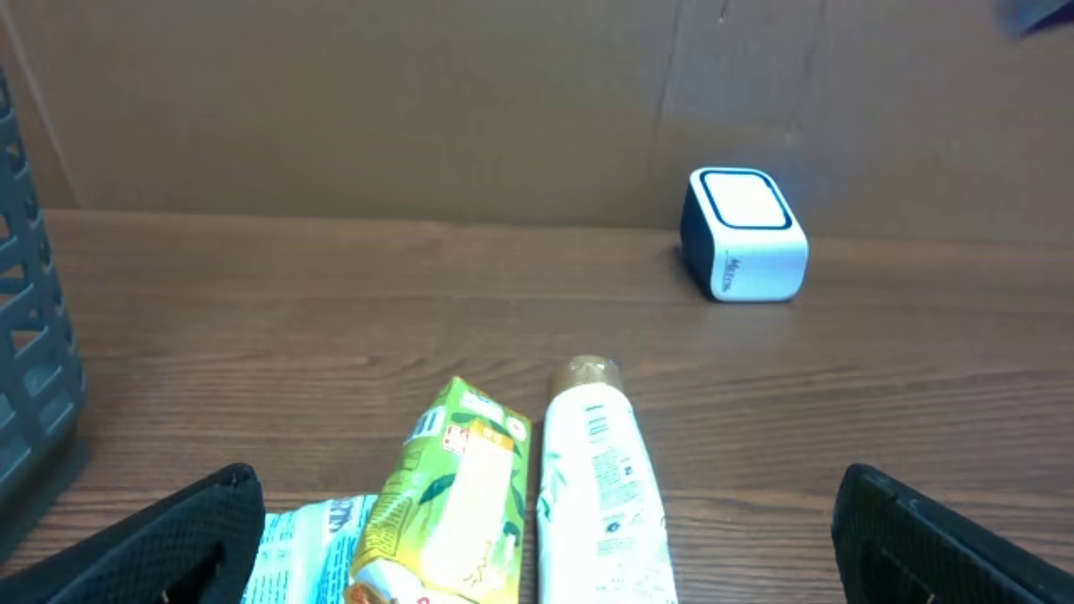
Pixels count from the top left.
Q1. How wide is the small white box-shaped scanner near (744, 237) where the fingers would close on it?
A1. 4 inches.

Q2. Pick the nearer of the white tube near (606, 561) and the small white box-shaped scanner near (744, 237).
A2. The white tube.

